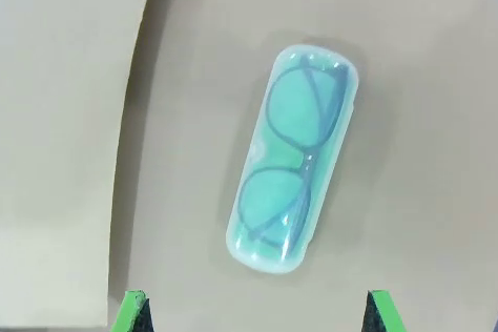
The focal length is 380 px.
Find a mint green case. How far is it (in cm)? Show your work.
Pixel: (291, 160)
Edges: (260, 270), (324, 50)
Size in the image = sqrt((324 - 260)^2 + (270 - 50)^2) = 229 px
Real size ≈ 16.4 cm
Depth = focal length * real size / size in the image = 380 * 16.4 / 229 = 27.2 cm
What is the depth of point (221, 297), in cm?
31.7
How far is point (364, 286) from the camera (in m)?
0.31
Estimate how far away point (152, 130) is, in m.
0.29
